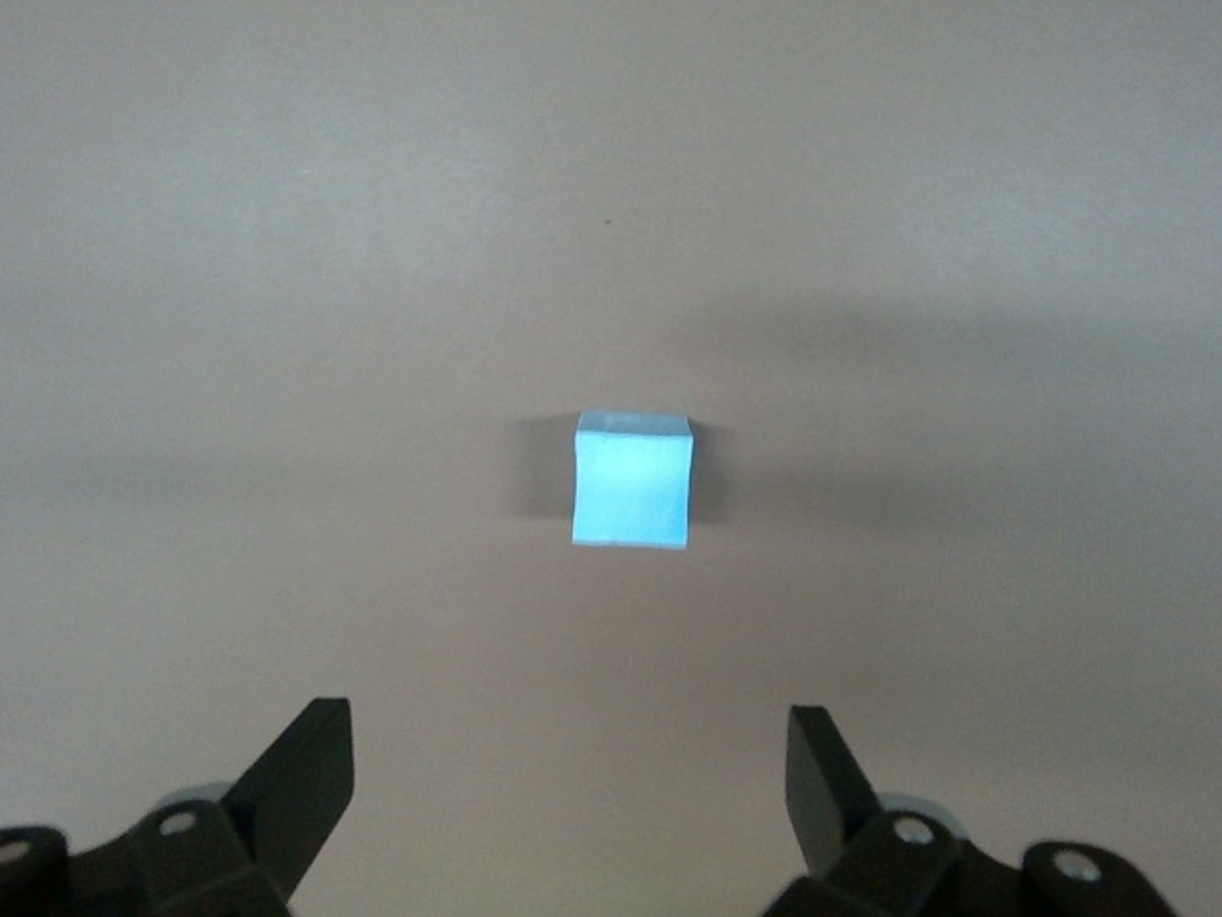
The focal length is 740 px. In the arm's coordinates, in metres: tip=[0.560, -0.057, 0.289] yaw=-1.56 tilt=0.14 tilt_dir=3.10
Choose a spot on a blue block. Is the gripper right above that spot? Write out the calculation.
Blue block: pixel (634, 457)
Where the gripper would land: (599, 489)
Gap right in the picture ≈ 0.018 m
Gap up in the picture ≈ 0.017 m
Picture right, in the arm's axes = (cos(yaw), sin(yaw)) = (cos(-1.56), sin(-1.56)) = (0.011, -1.000)
Picture up, in the arm's axes = (-sin(yaw), cos(yaw)) = (1.000, 0.011)
Move = gap right * picture right + gap up * picture up = 0.018 * (0.011, -1.000) + 0.017 * (1.000, 0.011) = (0.017, -0.018) m
Target = tip + move = (0.560, -0.057) + (0.017, -0.018) = (0.577, -0.075) m
Length of the move = sqrt(0.017^2 + (-0.018)^2) = 0.025 m
Lined up (within 0.02 m)? 0.025 >= 0.02, so no
